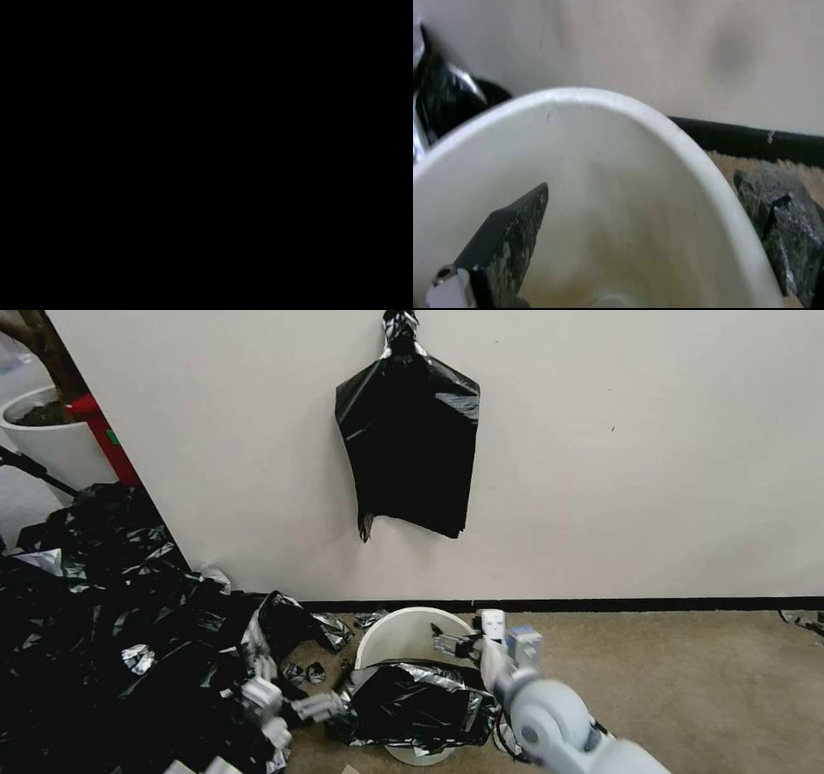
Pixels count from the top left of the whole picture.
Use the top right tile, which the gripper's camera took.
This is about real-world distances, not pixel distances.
pixel (784, 97) ↔ pixel (776, 37) distance: 7.7 centimetres
pixel (559, 32) observed depth: 40.9 centimetres
pixel (460, 43) observed depth: 53.3 centimetres
pixel (687, 28) depth estimate: 32.1 centimetres
pixel (767, 148) camera distance: 36.9 centimetres
